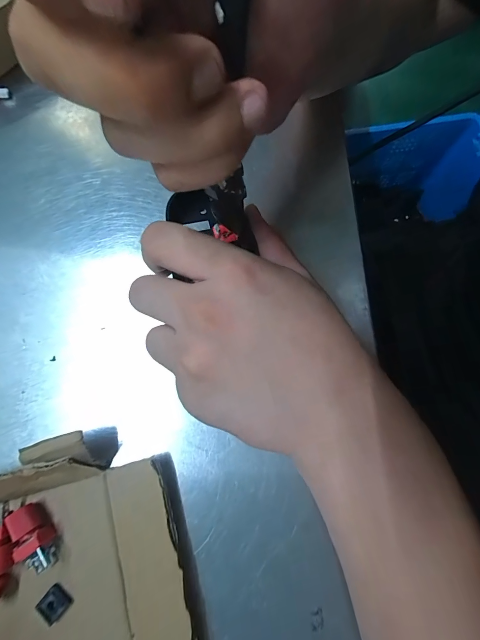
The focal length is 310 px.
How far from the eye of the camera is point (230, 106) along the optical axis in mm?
95

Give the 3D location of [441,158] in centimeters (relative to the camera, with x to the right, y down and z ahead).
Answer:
(58.6, -46.7, 89.5)

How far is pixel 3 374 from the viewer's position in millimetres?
201

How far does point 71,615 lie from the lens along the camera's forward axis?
16.3cm

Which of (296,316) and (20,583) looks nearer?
(296,316)

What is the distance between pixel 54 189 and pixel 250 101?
7.70 inches

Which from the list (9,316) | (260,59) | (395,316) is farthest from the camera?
(395,316)

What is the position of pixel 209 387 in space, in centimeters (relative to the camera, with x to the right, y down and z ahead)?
(-1.3, 2.9, 13.0)

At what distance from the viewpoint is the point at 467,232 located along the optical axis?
40.2 centimetres

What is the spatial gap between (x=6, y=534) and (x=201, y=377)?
0.144 metres

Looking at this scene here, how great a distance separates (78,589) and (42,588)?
18mm

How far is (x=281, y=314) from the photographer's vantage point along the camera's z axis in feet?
0.430

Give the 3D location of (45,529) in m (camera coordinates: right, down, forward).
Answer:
(-0.105, 0.113, 0.166)

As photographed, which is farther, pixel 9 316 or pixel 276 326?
pixel 9 316

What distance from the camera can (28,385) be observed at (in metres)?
0.198

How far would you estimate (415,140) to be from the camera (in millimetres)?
878

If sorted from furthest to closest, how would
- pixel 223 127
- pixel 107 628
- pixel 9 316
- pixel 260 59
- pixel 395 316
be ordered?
pixel 395 316 → pixel 9 316 → pixel 107 628 → pixel 260 59 → pixel 223 127

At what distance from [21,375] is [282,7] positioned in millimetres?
228

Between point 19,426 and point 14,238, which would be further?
point 14,238

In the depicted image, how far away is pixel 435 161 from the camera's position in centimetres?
90.5

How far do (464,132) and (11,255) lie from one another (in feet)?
3.618

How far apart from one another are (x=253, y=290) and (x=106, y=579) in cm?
18.0

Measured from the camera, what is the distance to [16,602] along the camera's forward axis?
0.533 ft
